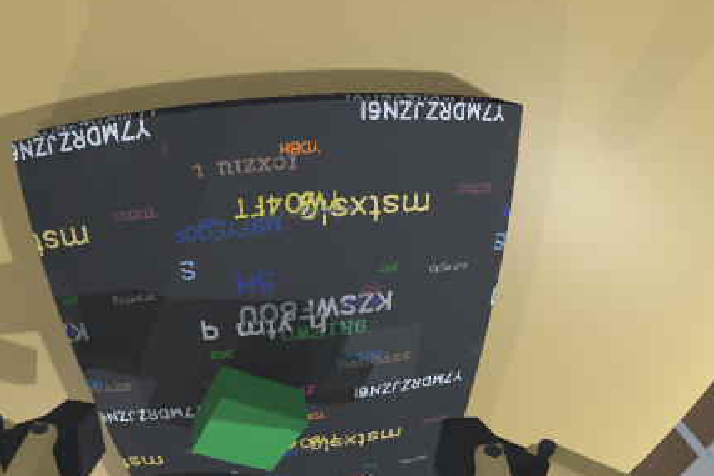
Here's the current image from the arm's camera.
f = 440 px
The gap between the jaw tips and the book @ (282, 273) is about five centimetres.
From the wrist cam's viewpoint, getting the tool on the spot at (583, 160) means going up.
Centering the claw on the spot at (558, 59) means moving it eight centimetres right and eleven centimetres up.
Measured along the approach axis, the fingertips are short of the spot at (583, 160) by three centimetres.
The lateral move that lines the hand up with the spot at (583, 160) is ten centimetres right.
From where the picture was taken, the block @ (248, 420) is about eleven centimetres away.
